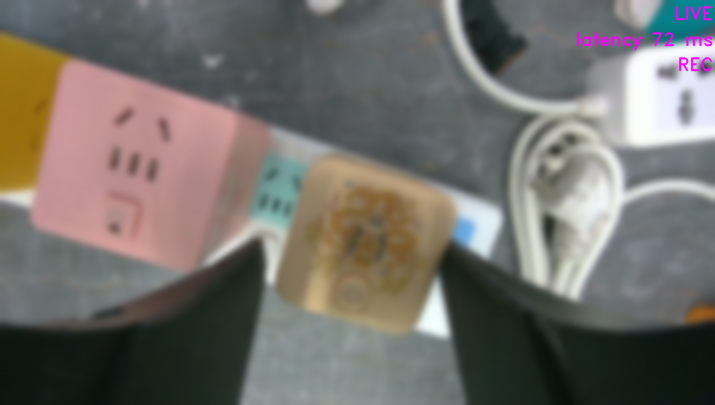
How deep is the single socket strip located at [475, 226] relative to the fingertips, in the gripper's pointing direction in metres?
0.028 meters or so.

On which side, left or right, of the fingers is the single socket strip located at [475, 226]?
Pretty sure it's right.

